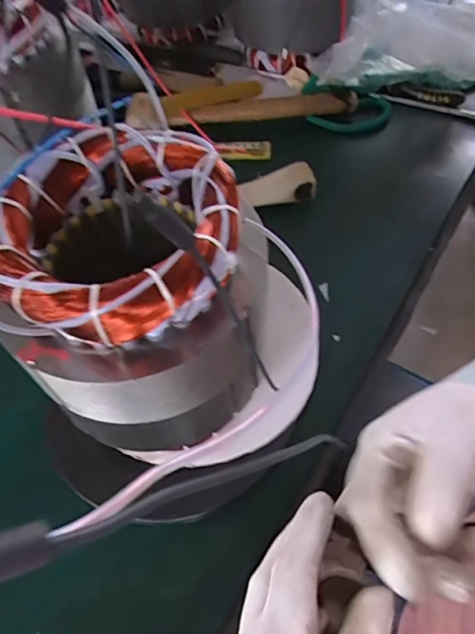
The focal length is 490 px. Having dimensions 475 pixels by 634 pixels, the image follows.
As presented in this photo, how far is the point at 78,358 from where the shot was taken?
248 mm

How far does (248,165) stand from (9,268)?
0.376m

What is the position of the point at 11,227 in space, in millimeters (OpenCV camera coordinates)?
(-112, -44, 243)

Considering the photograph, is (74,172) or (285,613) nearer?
(285,613)

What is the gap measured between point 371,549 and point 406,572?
19 millimetres

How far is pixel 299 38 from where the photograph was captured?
0.605 metres

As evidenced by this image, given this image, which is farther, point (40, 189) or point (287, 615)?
point (40, 189)

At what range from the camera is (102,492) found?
34.2cm

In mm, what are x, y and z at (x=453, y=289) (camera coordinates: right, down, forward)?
(584, -76, 1313)

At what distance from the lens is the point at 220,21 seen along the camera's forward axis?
0.691 m

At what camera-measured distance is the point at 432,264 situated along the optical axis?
451 millimetres

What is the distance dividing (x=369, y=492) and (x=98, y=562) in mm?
197

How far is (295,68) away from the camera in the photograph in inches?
23.71

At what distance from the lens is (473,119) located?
0.562 metres

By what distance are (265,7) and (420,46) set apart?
0.671 feet

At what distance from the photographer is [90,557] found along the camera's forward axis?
0.334m

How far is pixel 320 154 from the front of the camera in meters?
0.579

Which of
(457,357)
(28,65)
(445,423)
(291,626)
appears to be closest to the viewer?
(291,626)

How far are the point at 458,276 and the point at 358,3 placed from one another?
3.111ft

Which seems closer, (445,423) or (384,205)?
(445,423)

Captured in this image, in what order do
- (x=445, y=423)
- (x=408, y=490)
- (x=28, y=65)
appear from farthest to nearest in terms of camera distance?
(x=28, y=65) → (x=408, y=490) → (x=445, y=423)

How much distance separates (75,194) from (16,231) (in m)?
0.052

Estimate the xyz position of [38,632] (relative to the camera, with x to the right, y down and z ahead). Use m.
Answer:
(-0.124, 0.197, 0.314)
